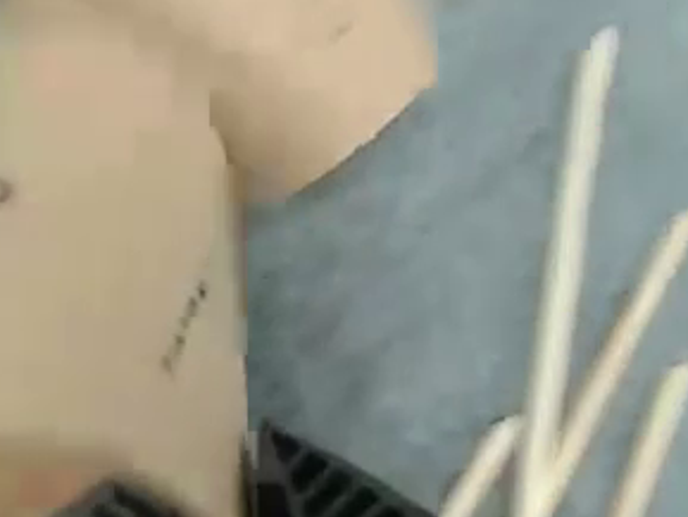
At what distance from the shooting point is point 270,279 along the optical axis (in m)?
0.223

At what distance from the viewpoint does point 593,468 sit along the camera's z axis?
8.52 inches

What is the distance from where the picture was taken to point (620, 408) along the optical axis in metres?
0.222

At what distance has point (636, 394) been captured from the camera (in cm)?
22.4

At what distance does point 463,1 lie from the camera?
0.853ft
